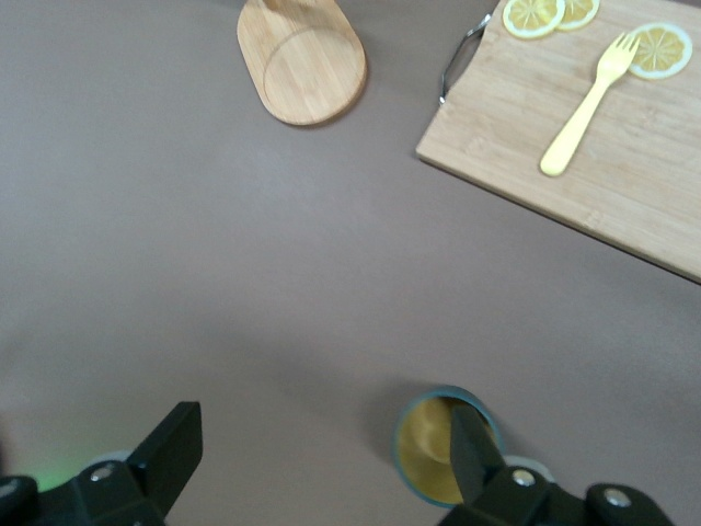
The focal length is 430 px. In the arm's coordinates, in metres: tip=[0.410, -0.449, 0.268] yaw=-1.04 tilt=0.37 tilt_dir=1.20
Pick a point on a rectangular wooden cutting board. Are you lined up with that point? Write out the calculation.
Rectangular wooden cutting board: at (629, 189)
Where the gripper would land: (410, 381)
Error right in the picture ≈ 0.213 m
Error up in the picture ≈ 0.174 m
Picture right, in the arm's axes = (cos(yaw), sin(yaw)) = (cos(-1.04), sin(-1.04)) = (0.506, -0.862)
Picture up, in the arm's axes = (-sin(yaw), cos(yaw)) = (0.862, 0.506)
Move = error right * picture right + error up * picture up = 0.213 * (0.506, -0.862) + 0.174 * (0.862, 0.506) = (0.258, -0.096) m
Goal = tip + move = (0.410, -0.449) + (0.258, -0.096) = (0.668, -0.545) m
Distance to move = sqrt(0.258^2 + (-0.096)^2) = 0.275 m
Lined up (within 0.02 m)? 0.275 >= 0.02, so no
